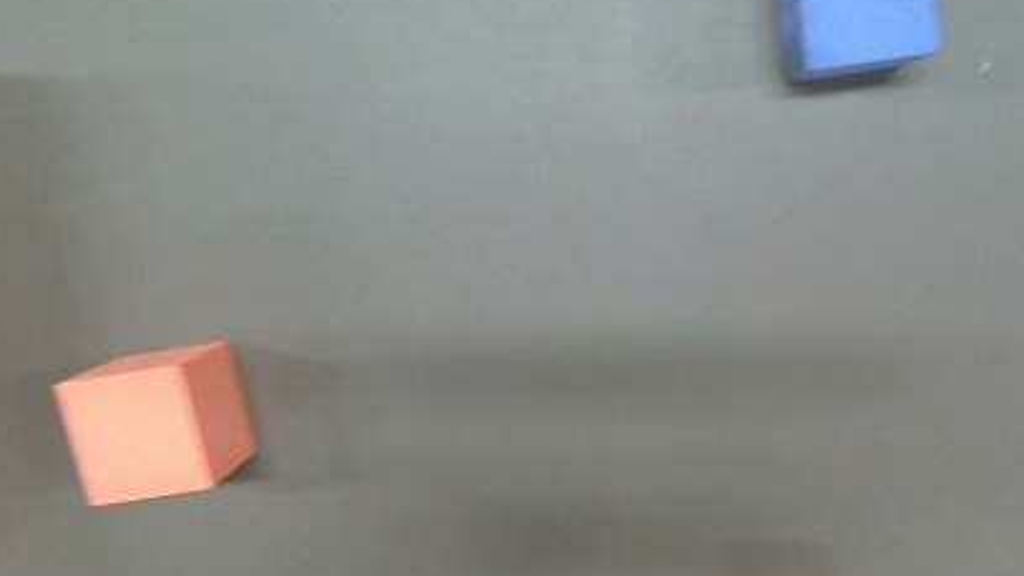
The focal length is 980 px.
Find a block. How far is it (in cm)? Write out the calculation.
Pixel: (159, 423)
Endpoints: (71, 446), (244, 403)
Size in the image = sqrt((244 - 71)^2 + (446 - 403)^2) = 178 px
Physical size ≈ 8.3 cm
Depth = focal length * physical size / size in the image = 980 * 8.3 / 178 = 45.7 cm
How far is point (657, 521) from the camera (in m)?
0.54
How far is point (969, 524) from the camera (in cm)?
54.2
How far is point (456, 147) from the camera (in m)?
0.48
